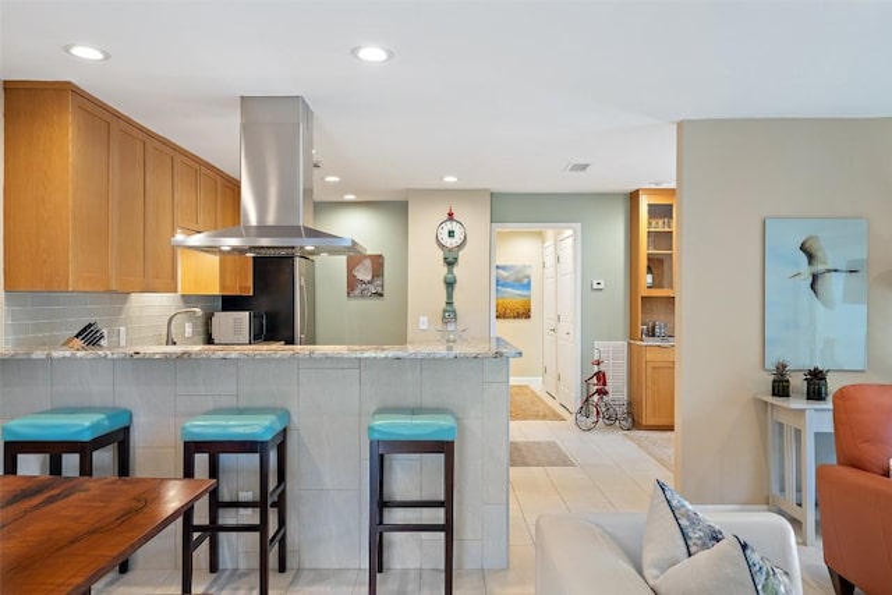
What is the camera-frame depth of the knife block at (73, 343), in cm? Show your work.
Opposite edges: (62, 347), (87, 347)
Physical span across the view ~ 13.1 cm
Span in pixels = 87 - 62 = 25 px
Focal length ~ 560 px
Distance = focal length * physical span / span in pixels = 560 * 13.1 / 25 = 293.4 cm
